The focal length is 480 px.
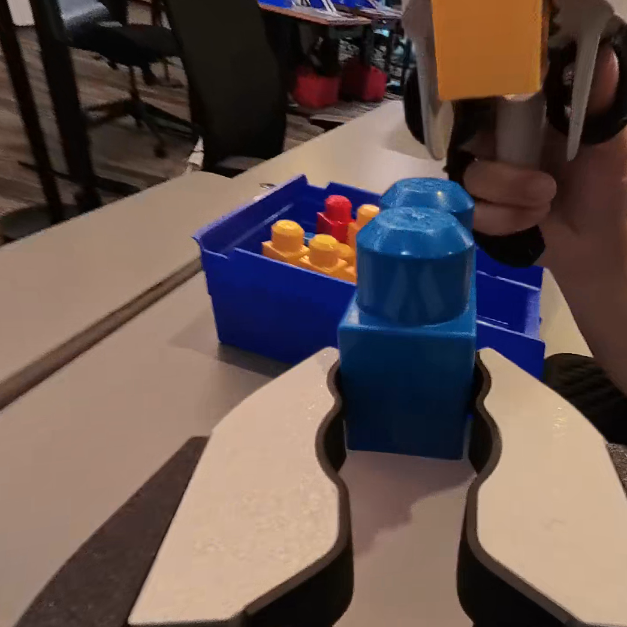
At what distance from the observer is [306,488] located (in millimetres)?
81

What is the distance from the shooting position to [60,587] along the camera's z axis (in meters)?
0.069

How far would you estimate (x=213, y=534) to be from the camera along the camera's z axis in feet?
0.242

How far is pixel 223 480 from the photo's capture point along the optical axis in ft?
0.279

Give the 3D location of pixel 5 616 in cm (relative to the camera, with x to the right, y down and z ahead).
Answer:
(-14.7, 15.3, 25.4)

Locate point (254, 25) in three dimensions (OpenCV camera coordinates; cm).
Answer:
(-12.8, -76.8, 153.6)

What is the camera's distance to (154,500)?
82 millimetres

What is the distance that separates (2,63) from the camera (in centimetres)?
444.3

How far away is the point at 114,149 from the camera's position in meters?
3.130

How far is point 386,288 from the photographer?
10.7 cm

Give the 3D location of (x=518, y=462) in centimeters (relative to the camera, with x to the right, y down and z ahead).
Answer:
(3.8, 2.8, 7.9)

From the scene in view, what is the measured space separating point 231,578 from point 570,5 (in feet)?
0.595

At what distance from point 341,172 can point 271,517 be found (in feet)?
3.398

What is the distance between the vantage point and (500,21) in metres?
0.141

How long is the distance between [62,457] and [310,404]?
0.977ft
